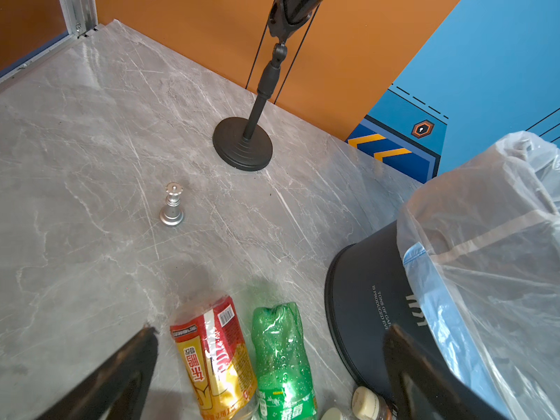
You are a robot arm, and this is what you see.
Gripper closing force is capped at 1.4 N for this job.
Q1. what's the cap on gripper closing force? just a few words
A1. 1.4 N

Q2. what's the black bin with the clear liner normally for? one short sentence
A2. It's normally used for holding trash.

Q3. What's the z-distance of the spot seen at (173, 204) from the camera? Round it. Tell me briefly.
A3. 29 cm, roughly.

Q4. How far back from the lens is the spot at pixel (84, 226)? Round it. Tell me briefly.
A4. Close to 27 cm.

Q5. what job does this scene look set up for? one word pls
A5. Cleanup

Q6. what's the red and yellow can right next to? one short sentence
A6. It's next to a green plastic bottle.

